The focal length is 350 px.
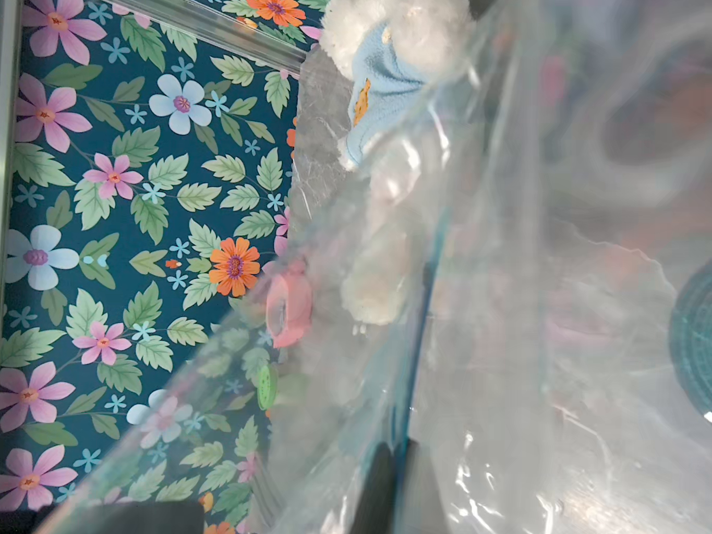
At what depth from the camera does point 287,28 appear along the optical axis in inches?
23.68

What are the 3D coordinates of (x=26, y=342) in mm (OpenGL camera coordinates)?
(-481, -103, -564)

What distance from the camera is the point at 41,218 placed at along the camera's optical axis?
55.5 centimetres

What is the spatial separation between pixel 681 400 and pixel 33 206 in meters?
0.75

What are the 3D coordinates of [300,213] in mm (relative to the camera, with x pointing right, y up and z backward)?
(-92, 88, -616)

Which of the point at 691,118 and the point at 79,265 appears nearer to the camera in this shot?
the point at 691,118

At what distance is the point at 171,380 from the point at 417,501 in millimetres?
703

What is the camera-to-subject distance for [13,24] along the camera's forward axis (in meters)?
0.49

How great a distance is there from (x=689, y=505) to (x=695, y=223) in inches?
5.36

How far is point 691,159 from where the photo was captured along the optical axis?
170mm

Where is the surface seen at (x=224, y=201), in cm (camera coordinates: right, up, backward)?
(-24.2, 11.6, -67.9)

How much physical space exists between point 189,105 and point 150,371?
0.44 metres

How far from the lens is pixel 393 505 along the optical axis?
2.81 inches

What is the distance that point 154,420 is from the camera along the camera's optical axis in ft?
2.10

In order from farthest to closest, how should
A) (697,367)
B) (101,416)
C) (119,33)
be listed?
1. (101,416)
2. (119,33)
3. (697,367)

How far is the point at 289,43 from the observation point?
645 mm

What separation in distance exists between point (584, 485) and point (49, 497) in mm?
759

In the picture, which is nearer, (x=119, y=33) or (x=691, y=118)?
(x=691, y=118)

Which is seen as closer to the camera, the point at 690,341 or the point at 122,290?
the point at 690,341

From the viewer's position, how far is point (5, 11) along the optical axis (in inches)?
19.01

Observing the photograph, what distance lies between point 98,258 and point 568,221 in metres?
0.66

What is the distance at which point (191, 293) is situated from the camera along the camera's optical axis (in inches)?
26.40

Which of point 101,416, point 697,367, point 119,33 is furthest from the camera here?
point 101,416
